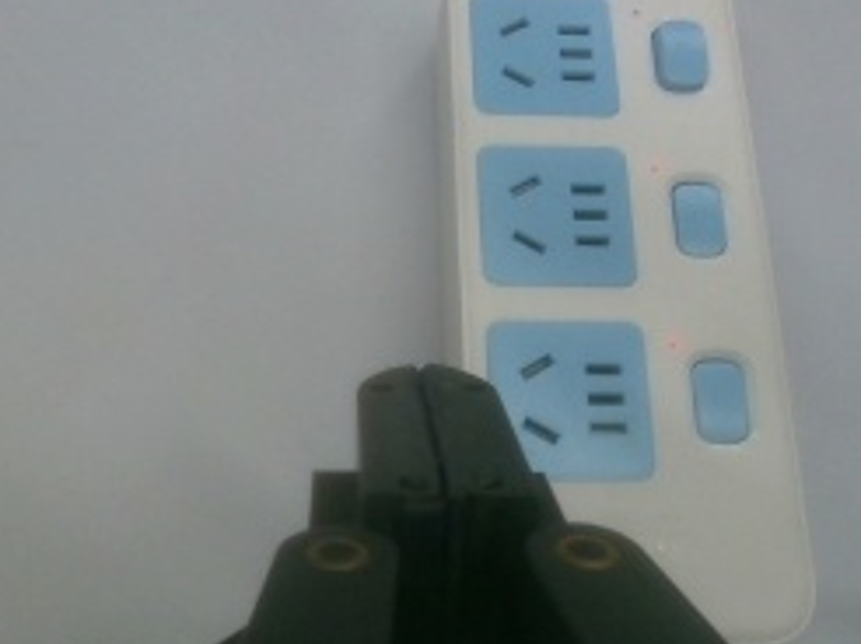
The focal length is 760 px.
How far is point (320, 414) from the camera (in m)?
0.187
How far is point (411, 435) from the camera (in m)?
0.092
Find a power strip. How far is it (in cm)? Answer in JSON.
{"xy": [610, 222], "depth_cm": 16.9}
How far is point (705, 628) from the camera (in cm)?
6.1
